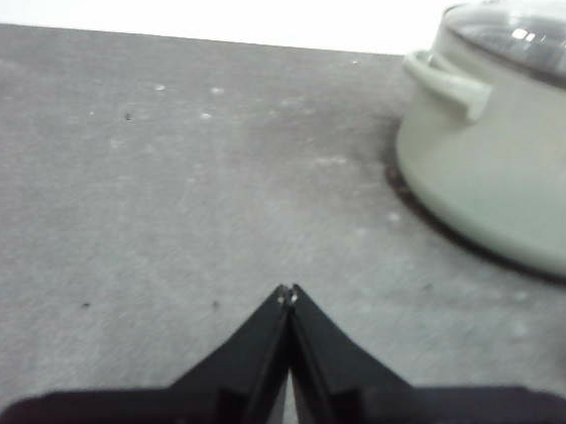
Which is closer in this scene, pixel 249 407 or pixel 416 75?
pixel 249 407

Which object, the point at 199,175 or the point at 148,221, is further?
the point at 199,175

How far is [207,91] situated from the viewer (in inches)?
20.96

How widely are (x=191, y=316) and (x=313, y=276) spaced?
0.086 metres

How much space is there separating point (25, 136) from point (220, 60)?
29.8 centimetres

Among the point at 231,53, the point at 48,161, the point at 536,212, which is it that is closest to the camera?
the point at 536,212

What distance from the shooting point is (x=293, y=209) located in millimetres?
366

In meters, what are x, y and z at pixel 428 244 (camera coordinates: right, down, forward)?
(0.112, 0.025, 0.353)

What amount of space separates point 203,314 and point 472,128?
0.212 metres

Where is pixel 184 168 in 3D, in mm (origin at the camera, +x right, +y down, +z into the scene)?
(-84, -38, 391)

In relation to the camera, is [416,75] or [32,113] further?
[32,113]

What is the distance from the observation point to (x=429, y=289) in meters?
0.313

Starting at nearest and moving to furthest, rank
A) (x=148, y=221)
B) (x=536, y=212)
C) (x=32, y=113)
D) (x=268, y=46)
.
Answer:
(x=536, y=212) → (x=148, y=221) → (x=32, y=113) → (x=268, y=46)

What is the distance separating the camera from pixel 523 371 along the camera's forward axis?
0.268 m

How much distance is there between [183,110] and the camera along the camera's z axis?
0.481m

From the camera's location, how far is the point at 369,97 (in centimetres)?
58.7

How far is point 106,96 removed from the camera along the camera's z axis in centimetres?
48.2

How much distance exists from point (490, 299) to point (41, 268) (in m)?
0.290

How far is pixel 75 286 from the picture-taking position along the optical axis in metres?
0.272

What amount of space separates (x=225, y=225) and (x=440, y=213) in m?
0.164

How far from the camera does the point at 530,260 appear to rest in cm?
31.8

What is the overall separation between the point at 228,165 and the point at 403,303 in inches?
7.67

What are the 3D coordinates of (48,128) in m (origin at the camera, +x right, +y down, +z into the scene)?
(-0.209, -0.074, 0.412)
